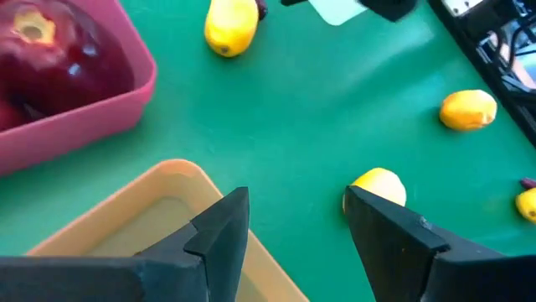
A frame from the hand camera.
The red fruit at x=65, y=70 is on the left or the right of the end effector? left
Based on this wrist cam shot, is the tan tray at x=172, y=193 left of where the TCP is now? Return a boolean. true
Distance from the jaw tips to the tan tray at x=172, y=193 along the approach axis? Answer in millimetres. 92
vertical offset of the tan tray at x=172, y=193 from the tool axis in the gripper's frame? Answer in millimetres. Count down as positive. 46
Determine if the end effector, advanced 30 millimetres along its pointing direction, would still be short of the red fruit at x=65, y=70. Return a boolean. true
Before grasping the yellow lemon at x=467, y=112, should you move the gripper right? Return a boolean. true
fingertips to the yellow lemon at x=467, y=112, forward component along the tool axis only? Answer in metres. 0.254
